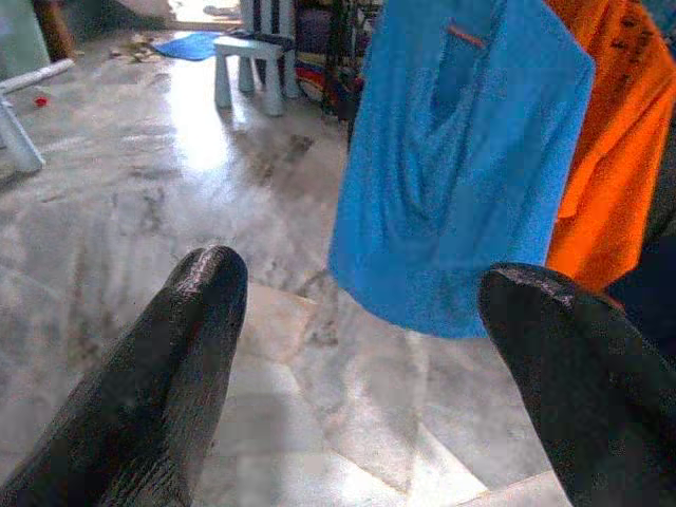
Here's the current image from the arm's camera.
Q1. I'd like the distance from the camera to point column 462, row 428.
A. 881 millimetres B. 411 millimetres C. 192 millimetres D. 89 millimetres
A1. A.

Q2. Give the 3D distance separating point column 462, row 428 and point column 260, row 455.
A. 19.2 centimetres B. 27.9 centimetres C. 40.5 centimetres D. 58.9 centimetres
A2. C.

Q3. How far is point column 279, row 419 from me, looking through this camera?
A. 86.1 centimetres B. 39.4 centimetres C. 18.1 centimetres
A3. A.

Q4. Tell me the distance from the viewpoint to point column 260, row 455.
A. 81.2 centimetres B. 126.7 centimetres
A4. A.

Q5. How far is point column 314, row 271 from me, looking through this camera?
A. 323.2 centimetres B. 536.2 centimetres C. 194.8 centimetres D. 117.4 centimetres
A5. D.

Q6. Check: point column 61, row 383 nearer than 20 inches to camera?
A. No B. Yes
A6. A.

